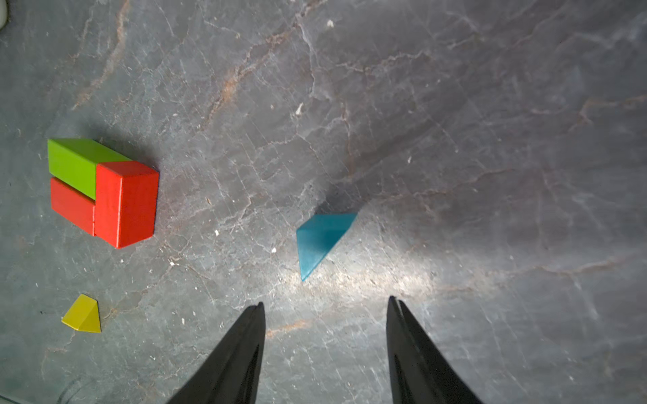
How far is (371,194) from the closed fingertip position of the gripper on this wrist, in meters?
0.075

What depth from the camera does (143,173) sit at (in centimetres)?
18.4

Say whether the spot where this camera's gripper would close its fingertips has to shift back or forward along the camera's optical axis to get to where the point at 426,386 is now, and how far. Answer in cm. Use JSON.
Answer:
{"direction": "back", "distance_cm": 3.4}

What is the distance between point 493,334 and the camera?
0.131 m

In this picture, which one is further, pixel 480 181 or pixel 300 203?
pixel 300 203

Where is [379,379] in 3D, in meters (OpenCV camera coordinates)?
(0.043, 0.121, 0.159)

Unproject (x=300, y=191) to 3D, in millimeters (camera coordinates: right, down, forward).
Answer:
(-13, -3, 155)

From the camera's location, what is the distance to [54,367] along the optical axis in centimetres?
33.0

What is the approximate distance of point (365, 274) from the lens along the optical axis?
0.150 m

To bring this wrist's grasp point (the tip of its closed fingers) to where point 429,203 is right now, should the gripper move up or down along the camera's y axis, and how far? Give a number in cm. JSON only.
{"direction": "up", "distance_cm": 4.6}

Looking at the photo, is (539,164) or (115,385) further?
(115,385)

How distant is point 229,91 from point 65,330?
1.265 feet

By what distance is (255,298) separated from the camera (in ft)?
0.603

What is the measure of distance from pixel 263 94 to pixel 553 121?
6.21 inches

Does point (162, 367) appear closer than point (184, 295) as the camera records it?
No

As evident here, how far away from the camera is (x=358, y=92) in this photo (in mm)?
133

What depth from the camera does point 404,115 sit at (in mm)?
127

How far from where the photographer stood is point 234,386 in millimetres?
69

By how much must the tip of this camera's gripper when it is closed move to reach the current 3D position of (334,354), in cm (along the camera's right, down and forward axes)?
(1.1, 5.9, 7.3)

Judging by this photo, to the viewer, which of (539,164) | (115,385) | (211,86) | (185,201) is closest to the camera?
(539,164)

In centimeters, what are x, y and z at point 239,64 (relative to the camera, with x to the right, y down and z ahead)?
(-5.4, -8.3, 15.4)

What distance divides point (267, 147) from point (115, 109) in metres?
0.156

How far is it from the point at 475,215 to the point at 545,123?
5.1 cm

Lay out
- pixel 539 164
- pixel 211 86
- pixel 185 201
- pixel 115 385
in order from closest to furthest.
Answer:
pixel 539 164 → pixel 211 86 → pixel 185 201 → pixel 115 385

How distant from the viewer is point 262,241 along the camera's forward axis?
0.173 metres

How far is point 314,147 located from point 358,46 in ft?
0.193

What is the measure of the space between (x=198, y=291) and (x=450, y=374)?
0.677 ft
